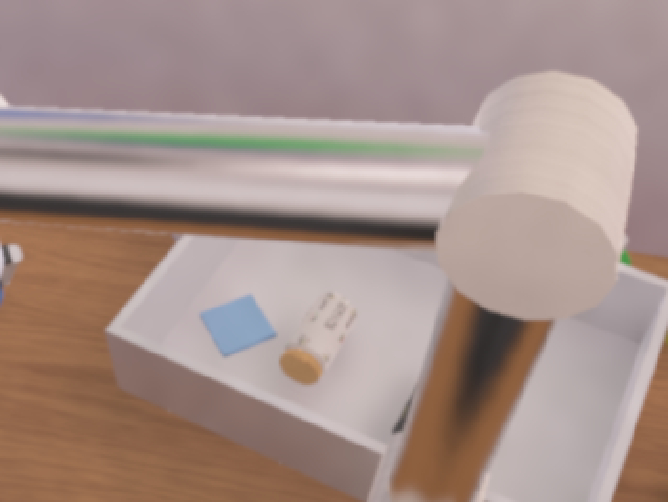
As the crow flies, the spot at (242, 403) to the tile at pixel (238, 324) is 0.20 m.
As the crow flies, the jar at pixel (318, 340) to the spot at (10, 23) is 0.96 m.
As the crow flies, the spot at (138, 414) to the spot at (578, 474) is 0.55 m.
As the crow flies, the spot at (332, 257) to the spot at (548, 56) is 0.55 m.
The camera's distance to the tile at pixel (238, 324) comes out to 1.29 m.
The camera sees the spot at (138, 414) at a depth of 1.20 m.
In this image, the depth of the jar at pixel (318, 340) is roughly 1.21 m.
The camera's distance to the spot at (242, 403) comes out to 1.10 m.
